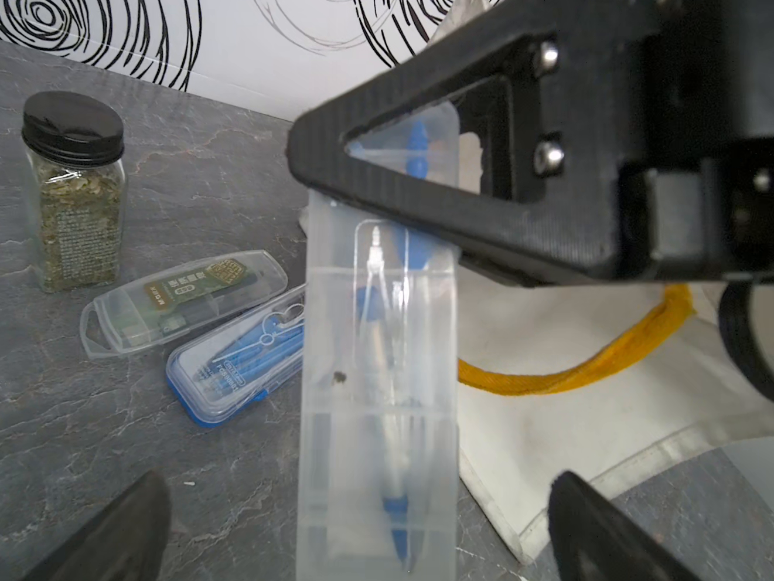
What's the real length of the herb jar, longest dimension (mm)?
109 mm
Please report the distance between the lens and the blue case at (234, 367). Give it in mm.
247 mm
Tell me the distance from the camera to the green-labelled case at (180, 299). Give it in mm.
258 mm
